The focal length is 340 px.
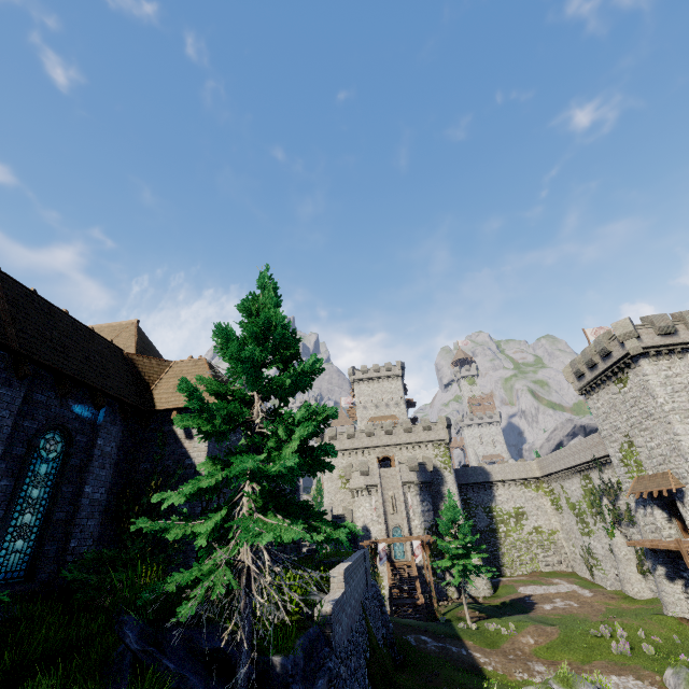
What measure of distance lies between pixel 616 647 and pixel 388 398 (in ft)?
155

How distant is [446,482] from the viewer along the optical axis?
5084cm

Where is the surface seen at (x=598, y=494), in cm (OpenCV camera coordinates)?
(3063, 1815, 4162)

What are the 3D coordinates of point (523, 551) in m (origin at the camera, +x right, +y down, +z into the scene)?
(27.15, 31.39, 52.19)

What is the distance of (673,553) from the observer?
95.6ft

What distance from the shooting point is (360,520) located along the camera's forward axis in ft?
158

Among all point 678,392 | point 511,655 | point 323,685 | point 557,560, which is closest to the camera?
point 323,685

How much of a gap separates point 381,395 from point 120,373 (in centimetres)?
5877

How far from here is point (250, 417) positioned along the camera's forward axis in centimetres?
845

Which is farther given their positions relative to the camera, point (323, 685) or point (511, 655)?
point (511, 655)

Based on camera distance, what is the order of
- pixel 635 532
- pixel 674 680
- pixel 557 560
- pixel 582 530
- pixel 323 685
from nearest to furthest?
pixel 323 685
pixel 674 680
pixel 635 532
pixel 582 530
pixel 557 560

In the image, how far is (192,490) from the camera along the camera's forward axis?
7.46 metres

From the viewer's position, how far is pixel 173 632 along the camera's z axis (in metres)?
5.84

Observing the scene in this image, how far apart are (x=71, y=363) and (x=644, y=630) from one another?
4057 cm

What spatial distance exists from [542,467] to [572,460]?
402 inches

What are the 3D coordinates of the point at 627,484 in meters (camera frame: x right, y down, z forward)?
(26.79, 13.32, 32.66)

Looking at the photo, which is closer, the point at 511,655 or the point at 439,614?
the point at 511,655

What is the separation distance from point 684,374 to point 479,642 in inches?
1062

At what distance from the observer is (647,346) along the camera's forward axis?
95.0 ft

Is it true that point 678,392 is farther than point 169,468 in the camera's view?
Yes

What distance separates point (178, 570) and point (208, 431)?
6.46m

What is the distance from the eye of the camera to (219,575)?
5.98 m

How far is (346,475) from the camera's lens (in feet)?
168
